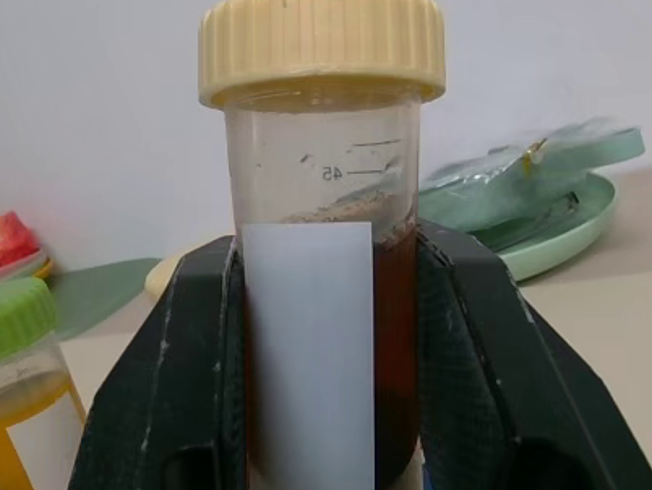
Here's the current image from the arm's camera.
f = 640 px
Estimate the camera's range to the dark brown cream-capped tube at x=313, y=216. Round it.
3 in
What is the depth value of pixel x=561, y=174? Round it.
15 in
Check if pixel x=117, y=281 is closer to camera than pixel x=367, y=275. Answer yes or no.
no
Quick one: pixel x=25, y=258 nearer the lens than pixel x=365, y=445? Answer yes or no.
no
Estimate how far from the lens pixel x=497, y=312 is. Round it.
3 in
